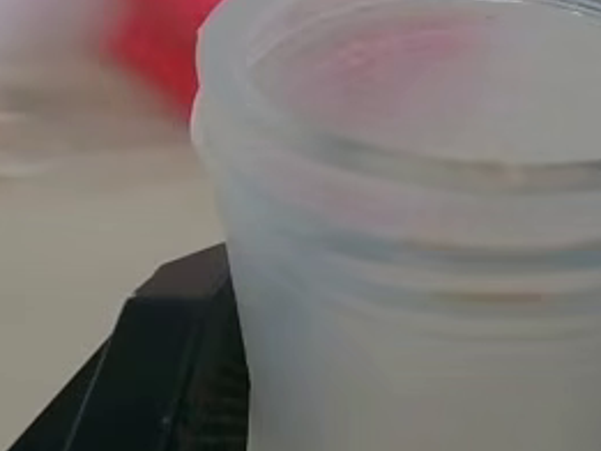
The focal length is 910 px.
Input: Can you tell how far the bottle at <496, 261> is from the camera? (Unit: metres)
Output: 0.061 m or so.
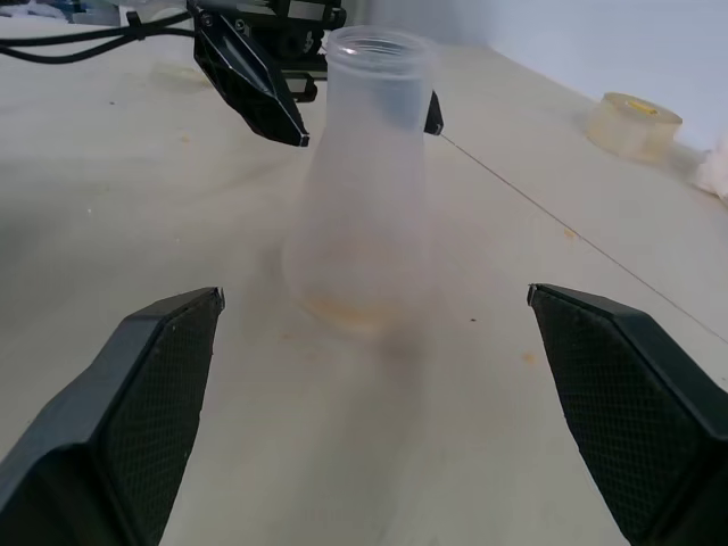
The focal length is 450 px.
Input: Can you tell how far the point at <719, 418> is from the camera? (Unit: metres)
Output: 0.057 m or so.
